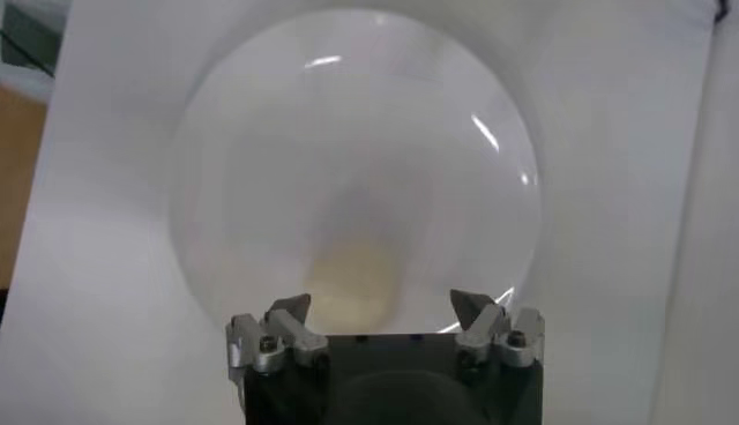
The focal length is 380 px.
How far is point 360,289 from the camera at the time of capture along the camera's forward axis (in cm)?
33.5

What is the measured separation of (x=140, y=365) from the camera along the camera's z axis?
0.32m

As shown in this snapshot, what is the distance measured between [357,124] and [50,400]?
34.6 cm

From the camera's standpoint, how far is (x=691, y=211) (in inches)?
15.05

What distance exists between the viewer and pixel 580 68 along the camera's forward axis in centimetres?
37.1

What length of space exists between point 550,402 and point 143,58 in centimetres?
48.7

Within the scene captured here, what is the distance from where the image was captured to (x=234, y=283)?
0.32 metres

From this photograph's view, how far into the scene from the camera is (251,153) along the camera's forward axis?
32.4cm

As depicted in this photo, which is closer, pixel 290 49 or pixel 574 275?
pixel 290 49

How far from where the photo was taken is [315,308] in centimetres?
32.9

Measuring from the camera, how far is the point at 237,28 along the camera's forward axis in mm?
334

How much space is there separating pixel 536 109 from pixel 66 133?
420 mm

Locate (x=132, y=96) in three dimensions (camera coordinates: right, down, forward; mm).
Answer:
(-206, -105, 323)

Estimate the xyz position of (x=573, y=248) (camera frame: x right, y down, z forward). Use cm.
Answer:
(19.6, 2.9, 36.9)

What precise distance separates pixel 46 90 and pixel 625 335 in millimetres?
1140

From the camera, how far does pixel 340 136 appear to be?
338mm

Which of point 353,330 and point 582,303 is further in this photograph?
point 582,303

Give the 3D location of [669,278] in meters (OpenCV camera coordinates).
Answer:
(0.301, 0.060, 0.382)

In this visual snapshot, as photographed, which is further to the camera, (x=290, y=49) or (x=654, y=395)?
(x=654, y=395)

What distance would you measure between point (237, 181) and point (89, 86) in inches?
5.89

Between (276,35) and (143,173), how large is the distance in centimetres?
16.3
